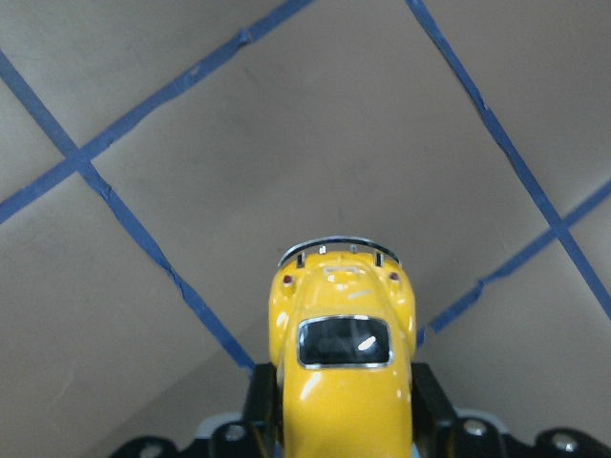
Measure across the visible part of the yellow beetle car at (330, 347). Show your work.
Actual size ≈ 4.9 cm
Edge pixels: (269, 347), (414, 347)
Size in pixels = 414 − 269 = 145 px
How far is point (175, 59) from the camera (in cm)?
28.2
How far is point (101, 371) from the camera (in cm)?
29.4
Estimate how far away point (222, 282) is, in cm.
29.9
